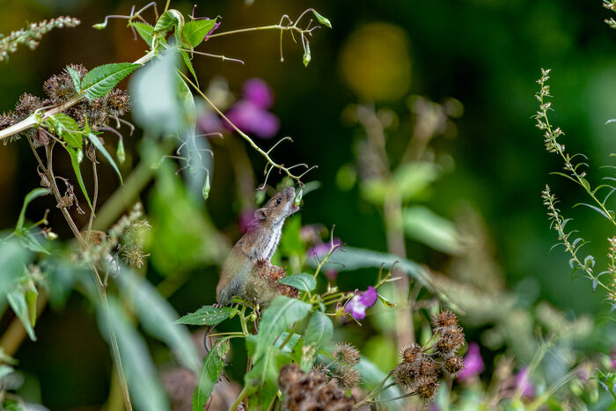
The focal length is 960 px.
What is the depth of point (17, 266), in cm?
50.2
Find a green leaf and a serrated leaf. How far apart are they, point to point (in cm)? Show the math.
Green leaf: at (158, 318), depth ≈ 52.3 cm
Serrated leaf: at (78, 174), depth ≈ 54.3 cm
Gap across the image ≈ 9.2 cm
Depth gap = 54.3 - 52.3 = 2.0 cm
Straight-line distance = √(gap across the image² + depth gap²) = √(9.2² + 2.0²) = 9.4 cm
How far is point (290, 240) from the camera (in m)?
0.75
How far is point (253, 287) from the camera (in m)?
0.59
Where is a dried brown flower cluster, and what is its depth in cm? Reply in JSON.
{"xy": [432, 358], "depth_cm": 58.2}
